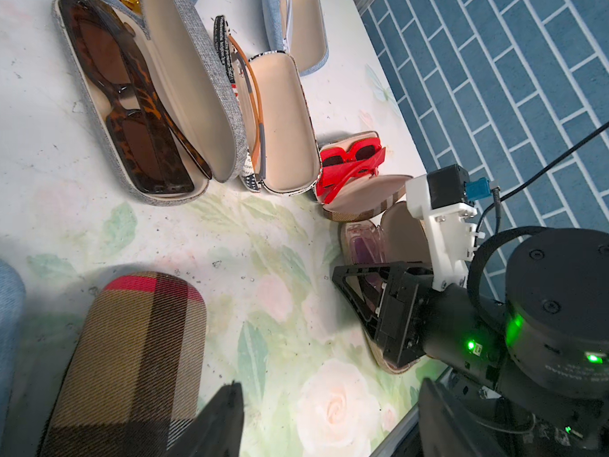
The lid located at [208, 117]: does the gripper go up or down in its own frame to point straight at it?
up

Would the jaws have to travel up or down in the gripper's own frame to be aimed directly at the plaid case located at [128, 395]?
down

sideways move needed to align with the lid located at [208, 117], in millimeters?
89 to the left

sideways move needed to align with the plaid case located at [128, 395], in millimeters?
97 to the left

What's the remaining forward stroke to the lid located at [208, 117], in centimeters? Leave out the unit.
15.9

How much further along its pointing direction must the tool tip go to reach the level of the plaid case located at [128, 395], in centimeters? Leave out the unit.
2.8

